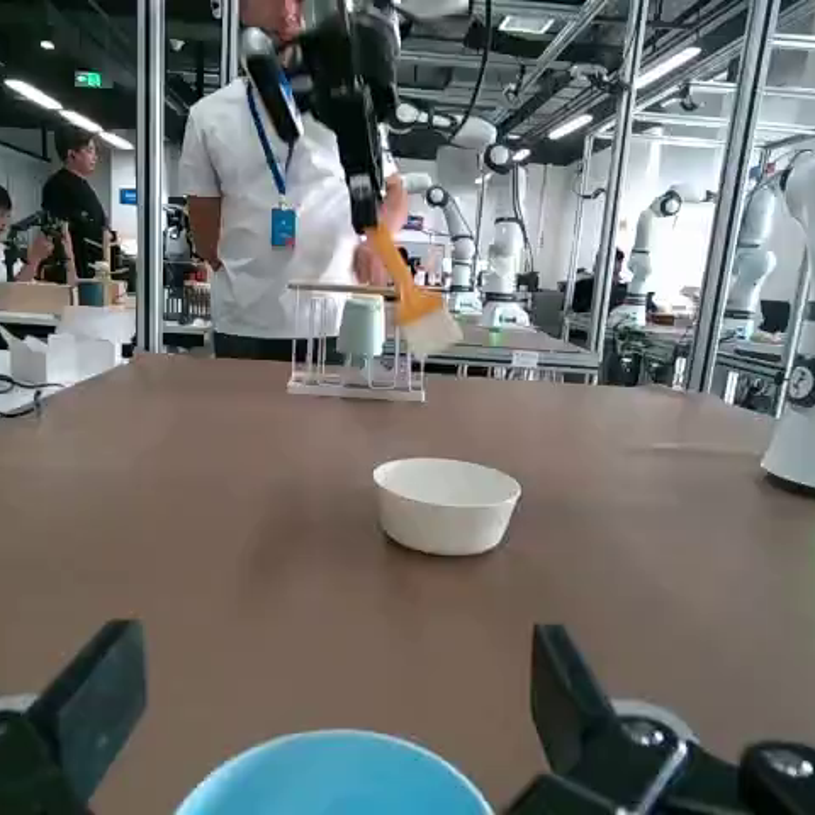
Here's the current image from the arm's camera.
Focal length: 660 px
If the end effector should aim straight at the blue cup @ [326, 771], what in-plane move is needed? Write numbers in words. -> Zero centimetres to the left; four centimetres down
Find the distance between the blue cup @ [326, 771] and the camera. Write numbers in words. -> Seventeen centimetres
